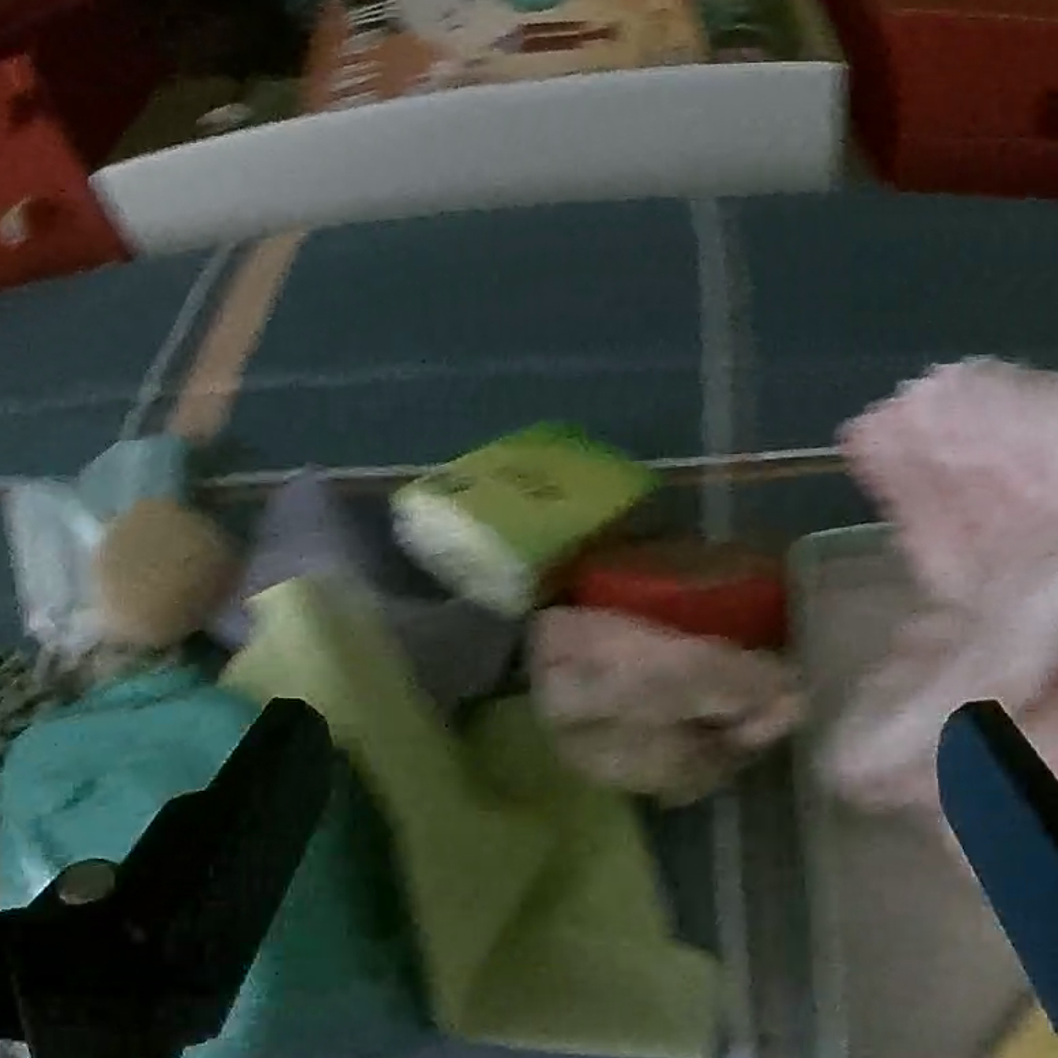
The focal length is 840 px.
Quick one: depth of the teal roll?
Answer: 5.3 inches.
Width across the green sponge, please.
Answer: 2.4 inches.
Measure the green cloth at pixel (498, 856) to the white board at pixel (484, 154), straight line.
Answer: 12.8 inches.
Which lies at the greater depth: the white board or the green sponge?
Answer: The white board.
